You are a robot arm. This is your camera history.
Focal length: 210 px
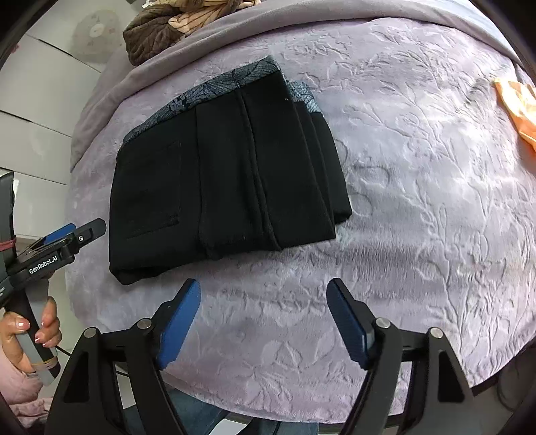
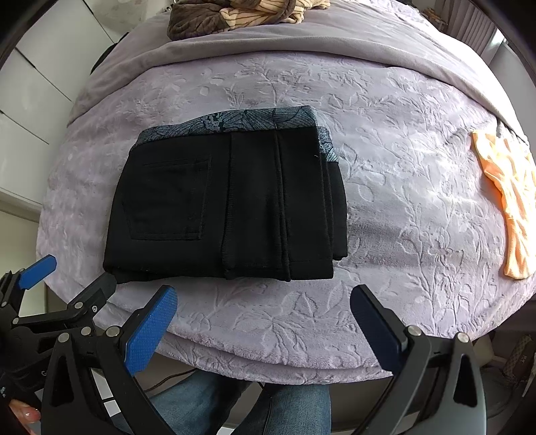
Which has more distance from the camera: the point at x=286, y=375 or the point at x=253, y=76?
point at x=253, y=76
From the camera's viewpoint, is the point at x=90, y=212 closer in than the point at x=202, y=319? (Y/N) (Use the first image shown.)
N
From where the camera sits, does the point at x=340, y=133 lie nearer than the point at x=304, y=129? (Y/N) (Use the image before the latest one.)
N
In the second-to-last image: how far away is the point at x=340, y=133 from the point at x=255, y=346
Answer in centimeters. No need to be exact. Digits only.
24
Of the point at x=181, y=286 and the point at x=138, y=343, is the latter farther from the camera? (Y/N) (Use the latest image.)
N
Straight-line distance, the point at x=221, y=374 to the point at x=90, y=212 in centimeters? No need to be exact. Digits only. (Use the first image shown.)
42
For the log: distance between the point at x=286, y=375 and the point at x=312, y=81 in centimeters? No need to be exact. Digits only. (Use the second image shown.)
45
